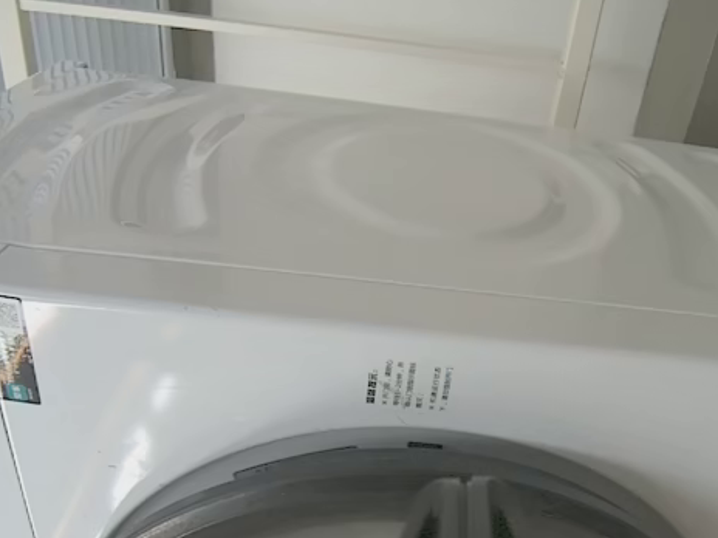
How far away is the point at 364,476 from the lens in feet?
1.36

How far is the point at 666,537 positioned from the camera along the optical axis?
1.375ft

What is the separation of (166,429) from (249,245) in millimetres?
130

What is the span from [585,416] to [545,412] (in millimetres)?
24

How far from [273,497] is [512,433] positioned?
143 millimetres

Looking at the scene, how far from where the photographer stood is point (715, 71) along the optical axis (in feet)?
4.08

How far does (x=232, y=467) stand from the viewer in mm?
446

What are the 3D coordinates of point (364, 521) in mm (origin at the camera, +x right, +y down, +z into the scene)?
(1, 147, 430)

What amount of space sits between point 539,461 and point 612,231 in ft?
0.74

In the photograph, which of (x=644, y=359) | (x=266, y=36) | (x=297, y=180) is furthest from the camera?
(x=266, y=36)

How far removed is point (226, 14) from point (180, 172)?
84.0cm

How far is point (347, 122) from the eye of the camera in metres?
0.76

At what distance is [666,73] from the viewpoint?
1309mm

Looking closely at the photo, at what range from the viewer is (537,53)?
1.36 m

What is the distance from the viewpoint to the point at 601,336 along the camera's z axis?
43.0 centimetres

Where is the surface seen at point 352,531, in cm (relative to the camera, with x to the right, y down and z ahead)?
(-0.7, 15.5, 43.7)

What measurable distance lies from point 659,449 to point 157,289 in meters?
0.30

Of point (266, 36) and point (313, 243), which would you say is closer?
point (313, 243)

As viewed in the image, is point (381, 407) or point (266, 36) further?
point (266, 36)

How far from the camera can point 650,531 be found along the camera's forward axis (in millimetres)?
415

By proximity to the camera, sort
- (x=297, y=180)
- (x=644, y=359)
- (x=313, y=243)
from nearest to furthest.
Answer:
(x=644, y=359)
(x=313, y=243)
(x=297, y=180)

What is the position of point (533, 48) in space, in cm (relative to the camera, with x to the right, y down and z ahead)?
(29.1, -36.1, 135.4)

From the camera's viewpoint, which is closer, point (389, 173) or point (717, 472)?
point (717, 472)
